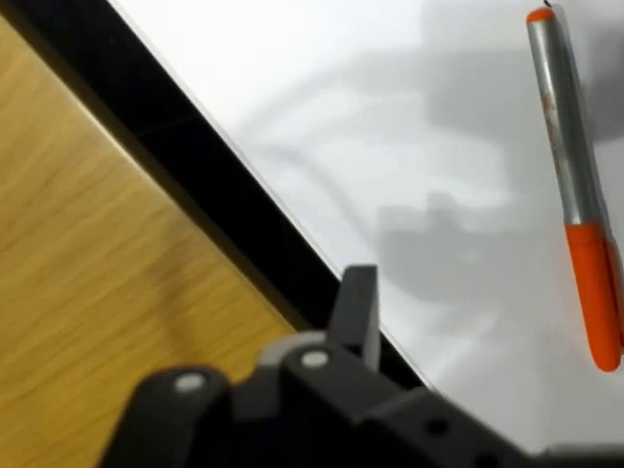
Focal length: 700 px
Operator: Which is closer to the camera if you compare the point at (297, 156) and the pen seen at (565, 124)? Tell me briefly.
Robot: Going with the pen seen at (565, 124).
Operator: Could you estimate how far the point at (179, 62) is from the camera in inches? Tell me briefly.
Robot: The depth is 10.4 inches.
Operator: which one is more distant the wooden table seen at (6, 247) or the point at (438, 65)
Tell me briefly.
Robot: Probably the wooden table seen at (6, 247).
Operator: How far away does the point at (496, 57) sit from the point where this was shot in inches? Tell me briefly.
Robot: Approximately 9.2 inches.
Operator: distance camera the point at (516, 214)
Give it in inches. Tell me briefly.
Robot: Estimated at 10.0 inches.
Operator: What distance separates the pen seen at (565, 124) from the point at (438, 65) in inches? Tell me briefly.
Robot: Roughly 1.9 inches in a straight line.
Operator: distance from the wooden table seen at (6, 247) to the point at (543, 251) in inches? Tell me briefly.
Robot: That's roughly 8.2 inches.
